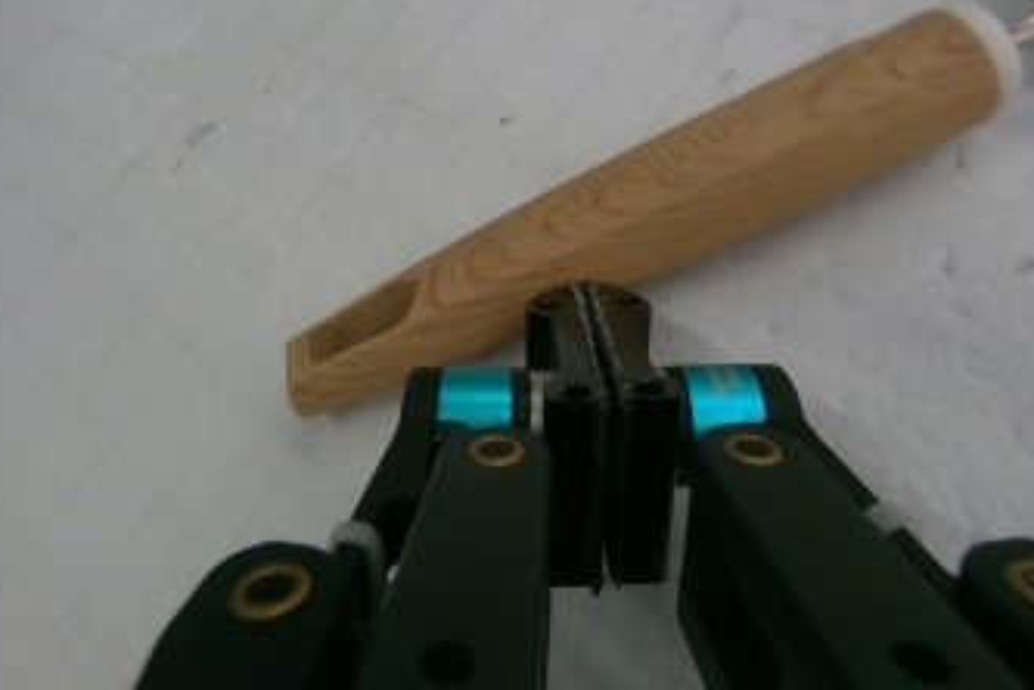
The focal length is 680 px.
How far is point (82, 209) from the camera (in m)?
0.172
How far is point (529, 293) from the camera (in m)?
0.103
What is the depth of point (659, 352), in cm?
10.9
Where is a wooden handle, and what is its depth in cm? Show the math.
Pixel: (662, 206)
Opposite edges: (287, 382), (1008, 40)
Size in the image = √((1008 - 287)² + (382 - 40)²) = 798 px
Real size ≈ 12.5 cm
Distance from the camera = focal length × real size / size in the image = 680 × 12.5 / 798 = 10.7 cm
